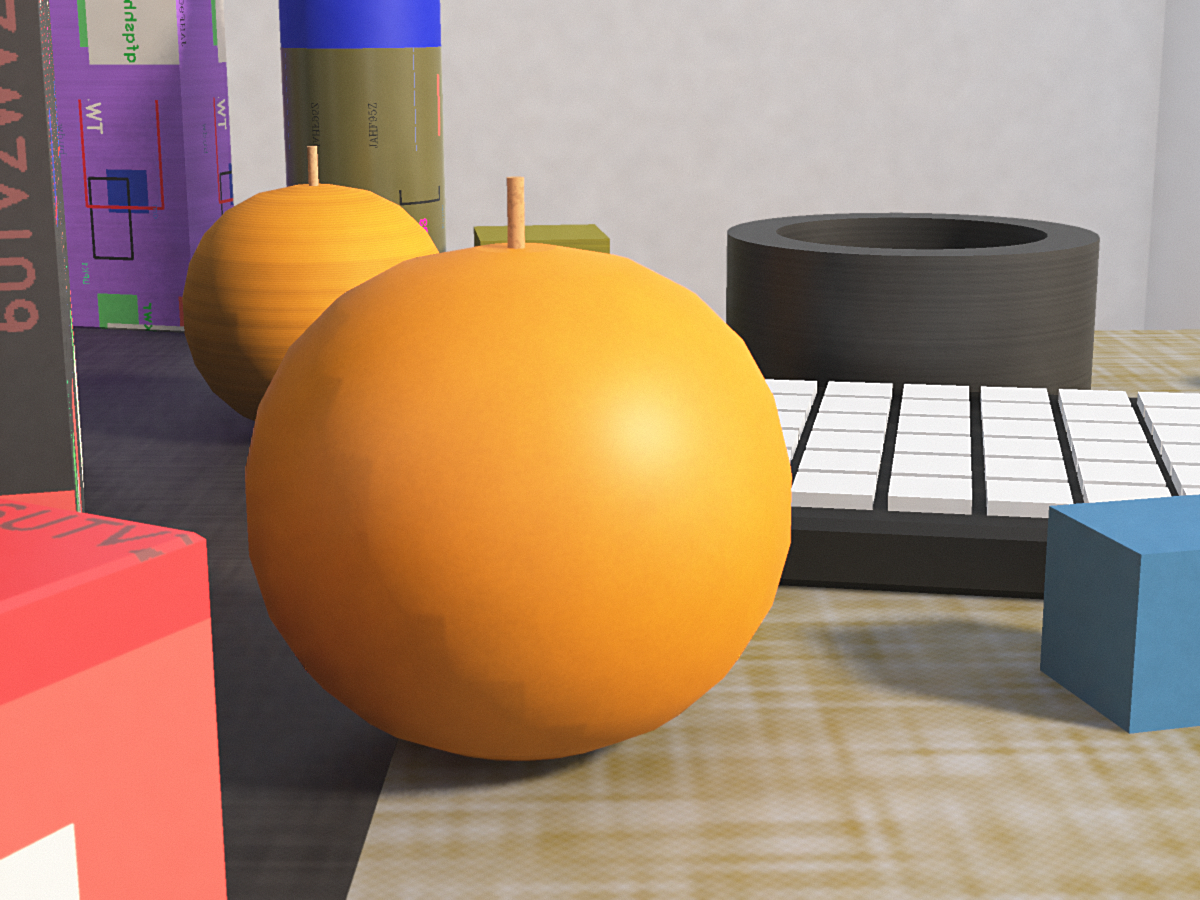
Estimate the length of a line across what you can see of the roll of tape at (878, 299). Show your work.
Real span ≈ 10.0 cm
Endpoints: (726, 295), (1095, 307)
Span in the image = √((1095 − 726)² + (307 − 295)²) = 369 px
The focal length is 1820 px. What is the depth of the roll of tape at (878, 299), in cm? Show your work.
Distance from the camera = focal length × real span / span in the image = 1820 × 10.0 / 369 = 49.3 cm
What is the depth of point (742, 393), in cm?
25.4
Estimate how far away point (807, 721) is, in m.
0.287
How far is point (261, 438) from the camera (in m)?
0.257
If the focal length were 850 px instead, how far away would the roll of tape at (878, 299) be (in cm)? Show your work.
Distance from the camera = focal length × real span / span in the image = 850 × 10.0 / 369 = 23.0 cm
